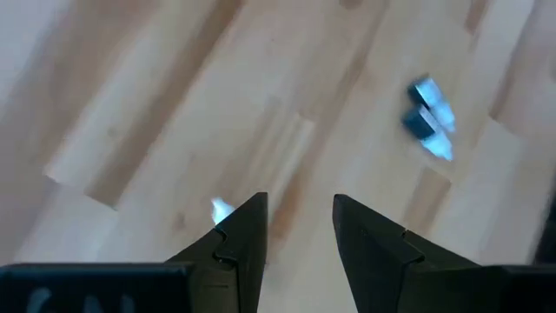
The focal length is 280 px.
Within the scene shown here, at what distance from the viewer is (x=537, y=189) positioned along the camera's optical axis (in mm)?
257

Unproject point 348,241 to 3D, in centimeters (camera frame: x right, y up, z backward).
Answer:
(2.2, -2.6, -8.9)

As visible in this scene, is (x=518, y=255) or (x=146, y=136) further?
(x=518, y=255)

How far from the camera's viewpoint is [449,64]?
0.786ft

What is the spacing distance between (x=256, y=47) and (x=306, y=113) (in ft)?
0.19

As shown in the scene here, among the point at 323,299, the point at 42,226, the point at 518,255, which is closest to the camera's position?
the point at 42,226

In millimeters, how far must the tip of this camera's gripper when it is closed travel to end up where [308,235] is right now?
99

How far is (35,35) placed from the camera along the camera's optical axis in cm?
16.7

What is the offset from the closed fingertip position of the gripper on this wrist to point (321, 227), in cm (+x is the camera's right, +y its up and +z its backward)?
(2.0, -3.0, -9.4)

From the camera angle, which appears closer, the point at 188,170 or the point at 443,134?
the point at 188,170

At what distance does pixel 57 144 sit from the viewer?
0.17 metres

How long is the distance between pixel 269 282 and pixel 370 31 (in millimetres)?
204

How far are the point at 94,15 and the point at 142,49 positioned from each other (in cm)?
3.4

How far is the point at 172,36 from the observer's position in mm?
186

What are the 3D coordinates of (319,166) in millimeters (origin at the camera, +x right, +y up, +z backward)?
(29, -5, -206)

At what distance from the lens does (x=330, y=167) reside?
0.21 meters

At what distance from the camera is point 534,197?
255mm

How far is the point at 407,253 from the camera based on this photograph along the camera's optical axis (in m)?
0.06

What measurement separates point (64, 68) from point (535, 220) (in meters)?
0.39

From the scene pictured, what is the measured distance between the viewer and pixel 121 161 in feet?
0.57

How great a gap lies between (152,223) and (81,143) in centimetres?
6.5

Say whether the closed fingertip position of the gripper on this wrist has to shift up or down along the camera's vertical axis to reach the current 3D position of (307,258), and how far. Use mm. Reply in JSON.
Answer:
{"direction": "down", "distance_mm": 52}

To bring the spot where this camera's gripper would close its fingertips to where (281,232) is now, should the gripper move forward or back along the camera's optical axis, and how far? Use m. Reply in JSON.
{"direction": "forward", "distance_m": 0.087}

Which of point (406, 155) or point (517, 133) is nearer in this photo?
point (406, 155)

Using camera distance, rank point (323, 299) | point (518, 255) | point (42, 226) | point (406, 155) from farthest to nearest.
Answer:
1. point (518, 255)
2. point (406, 155)
3. point (323, 299)
4. point (42, 226)

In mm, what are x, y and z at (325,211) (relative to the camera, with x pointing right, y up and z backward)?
(33, -38, -205)
